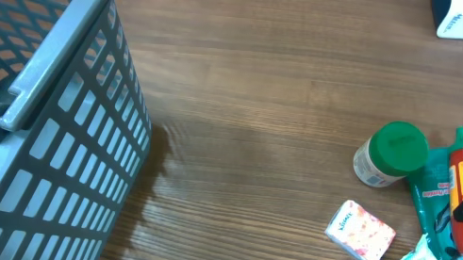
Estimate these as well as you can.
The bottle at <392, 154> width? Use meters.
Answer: roughly 0.065 meters
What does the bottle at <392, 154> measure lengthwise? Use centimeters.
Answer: roughly 9.8 centimeters
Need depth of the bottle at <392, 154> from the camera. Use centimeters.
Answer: roughly 36.7 centimeters
